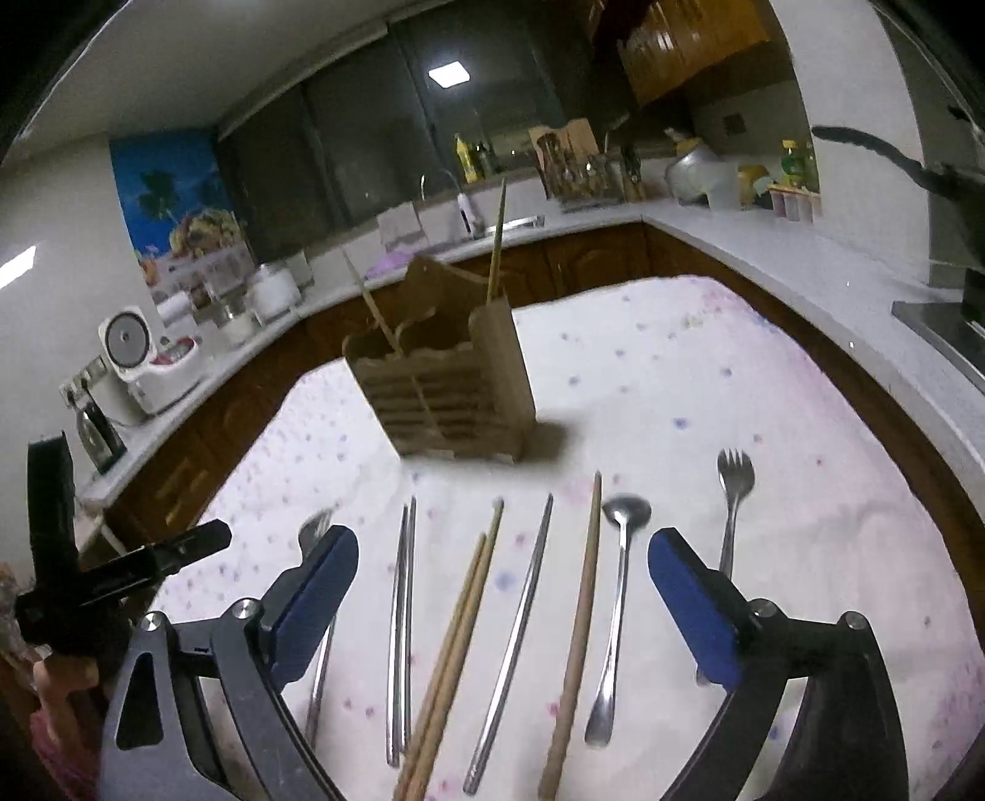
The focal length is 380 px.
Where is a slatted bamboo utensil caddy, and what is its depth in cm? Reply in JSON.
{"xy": [449, 393], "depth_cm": 31.4}
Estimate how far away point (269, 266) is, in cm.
150.3
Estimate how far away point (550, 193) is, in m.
1.372
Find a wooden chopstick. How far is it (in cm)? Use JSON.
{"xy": [583, 613], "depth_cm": 20.3}
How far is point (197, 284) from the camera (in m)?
1.450
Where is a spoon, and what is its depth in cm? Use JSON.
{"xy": [627, 512], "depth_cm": 25.3}
